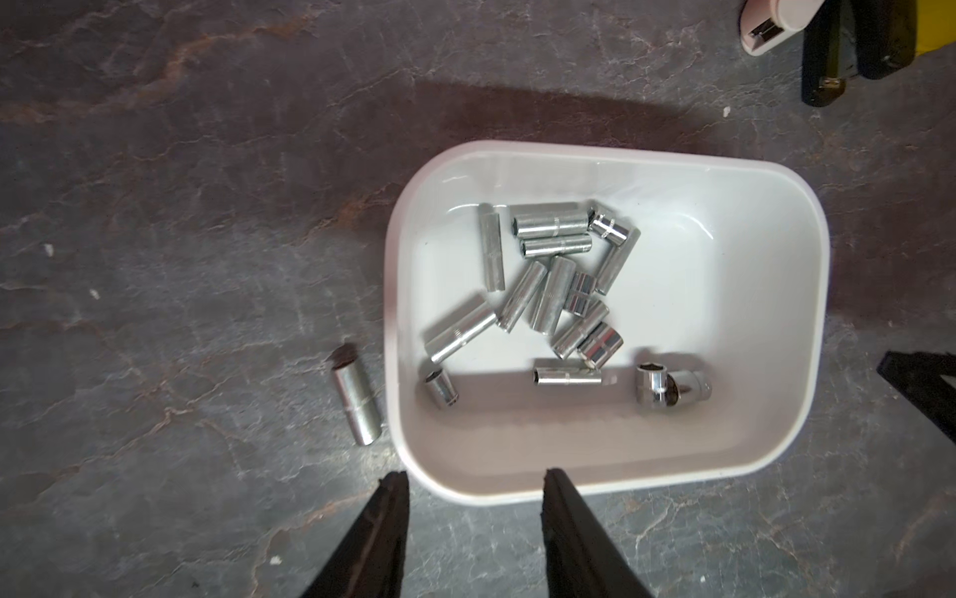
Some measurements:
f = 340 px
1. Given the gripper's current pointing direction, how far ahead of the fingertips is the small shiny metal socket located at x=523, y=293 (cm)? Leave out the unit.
13.4
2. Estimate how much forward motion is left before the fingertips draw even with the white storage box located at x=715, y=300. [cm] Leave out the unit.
15.9
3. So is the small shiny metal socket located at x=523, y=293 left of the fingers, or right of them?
right
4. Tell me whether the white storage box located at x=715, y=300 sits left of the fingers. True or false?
False.
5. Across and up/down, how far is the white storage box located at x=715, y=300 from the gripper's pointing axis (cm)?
right: 17.9, then down: 2.7
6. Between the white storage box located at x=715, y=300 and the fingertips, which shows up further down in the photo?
The fingertips.
